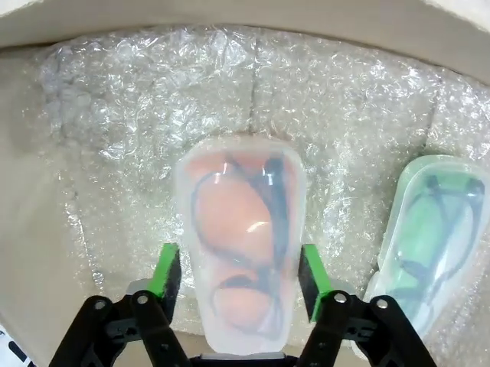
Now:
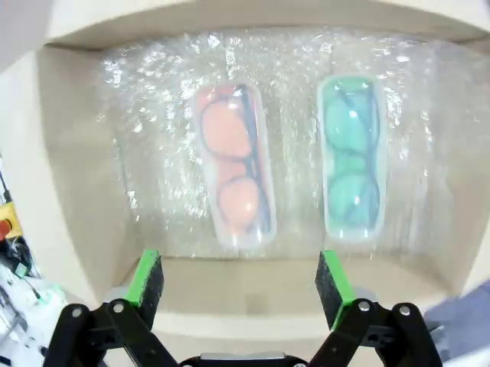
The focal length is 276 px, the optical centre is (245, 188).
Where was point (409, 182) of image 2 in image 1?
[459, 288]
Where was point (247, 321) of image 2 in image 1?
out of view
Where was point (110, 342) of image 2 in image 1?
on the gripper
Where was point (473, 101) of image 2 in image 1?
out of view
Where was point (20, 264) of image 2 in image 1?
out of view
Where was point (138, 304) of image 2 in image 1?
on the gripper
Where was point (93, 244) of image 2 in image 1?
[47, 333]
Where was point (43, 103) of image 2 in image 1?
out of view
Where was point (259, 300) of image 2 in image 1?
out of view
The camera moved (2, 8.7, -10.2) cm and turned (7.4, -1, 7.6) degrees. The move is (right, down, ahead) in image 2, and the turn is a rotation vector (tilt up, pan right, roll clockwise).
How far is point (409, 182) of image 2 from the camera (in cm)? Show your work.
In image 1: (459, 288)
Lens distortion: too large to triangulate
Depth ≈ 25.8 cm
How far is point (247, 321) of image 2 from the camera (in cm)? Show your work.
In image 1: out of view, so can't triangulate
Depth ≈ 22.8 cm
